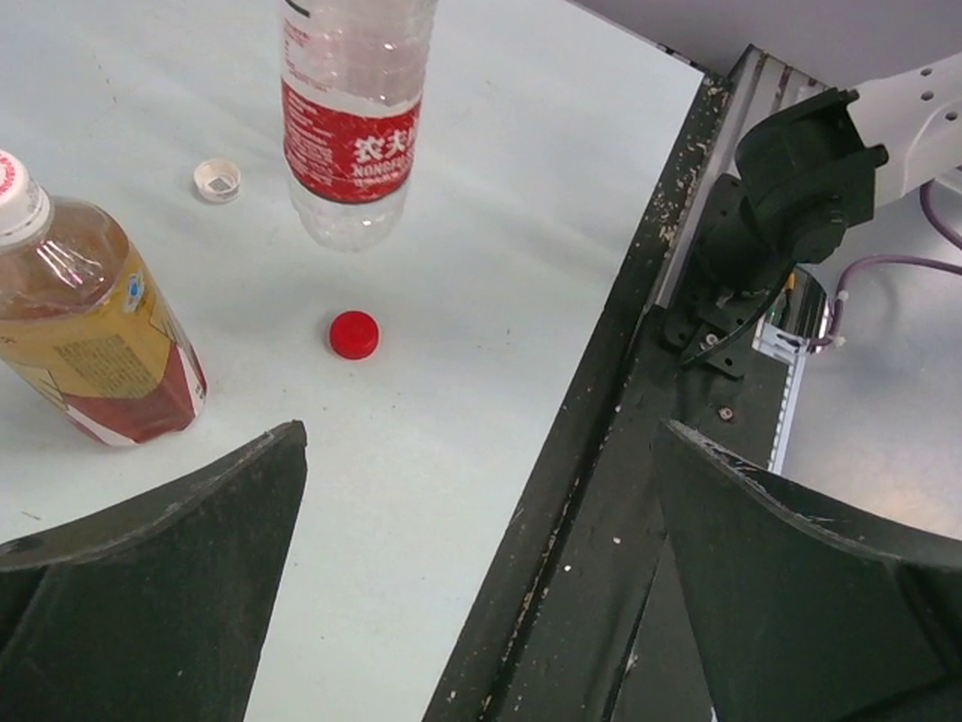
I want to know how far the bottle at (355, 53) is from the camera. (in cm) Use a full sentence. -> The camera sees the bottle at (355, 53) at a depth of 22.0 centimetres.
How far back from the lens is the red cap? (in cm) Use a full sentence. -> From the look of it, the red cap is 38.6 centimetres from the camera.
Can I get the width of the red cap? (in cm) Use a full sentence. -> The span of the red cap from edge to edge is 3.1 centimetres.
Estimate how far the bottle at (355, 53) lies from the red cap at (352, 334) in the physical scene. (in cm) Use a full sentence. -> The red cap at (352, 334) and the bottle at (355, 53) sit about 19.6 centimetres from each other.
